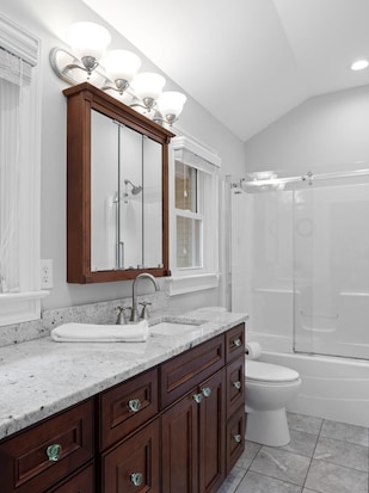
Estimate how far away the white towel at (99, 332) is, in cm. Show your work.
Endpoints: (50, 334), (149, 331)
Actual size ≈ 39.3 cm
Apparent size = sqrt((149 - 50)^2 + (334 - 331)^2) = 99 px
Focal length ≈ 360 px
Depth = focal length * actual size / apparent size = 360 * 39.3 / 99 = 142.9 cm
